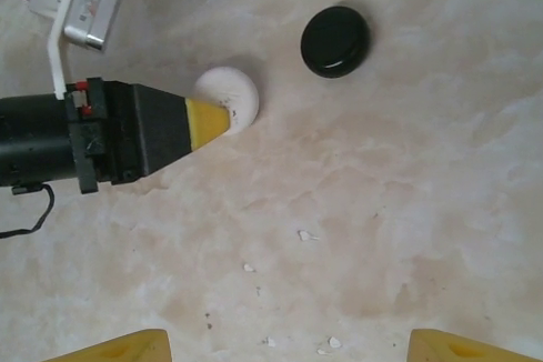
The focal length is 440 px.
Operator: i wonder if the black puck near 334,40 is wider than 10 cm
True or false?
Robot: False.
Operator: The marble table near 509,182 is how far from the camera? Measure in centimetres. Reply in plain English.
Robot: About 24.7 cm from the camera.
